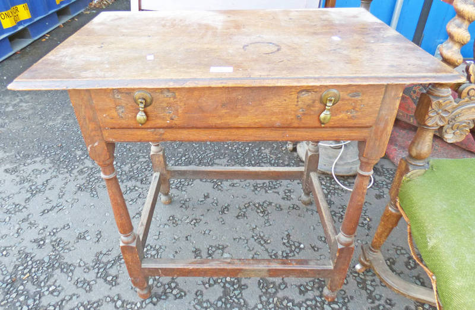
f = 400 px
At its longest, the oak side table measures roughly 0.896m.
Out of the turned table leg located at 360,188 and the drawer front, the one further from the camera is the turned table leg.
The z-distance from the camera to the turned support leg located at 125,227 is 0.940m.
